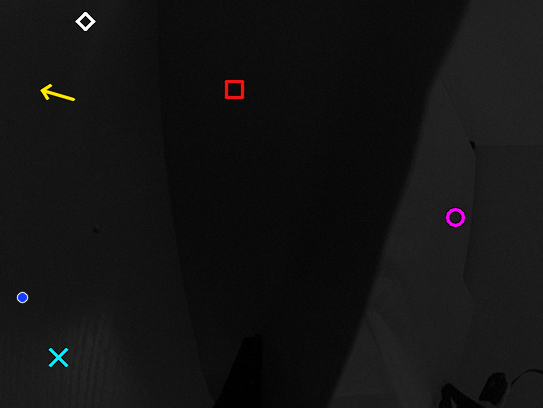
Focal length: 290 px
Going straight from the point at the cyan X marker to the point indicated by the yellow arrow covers 123 millimeters.
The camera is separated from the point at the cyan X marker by 99 millimeters.
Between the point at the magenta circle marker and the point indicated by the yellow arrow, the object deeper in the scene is the point at the magenta circle marker.
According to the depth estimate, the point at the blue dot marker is 90 millimeters from the camera.
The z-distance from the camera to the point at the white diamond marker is 99 millimeters.
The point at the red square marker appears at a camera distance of 127 millimeters.
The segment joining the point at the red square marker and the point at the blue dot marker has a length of 138 millimeters.
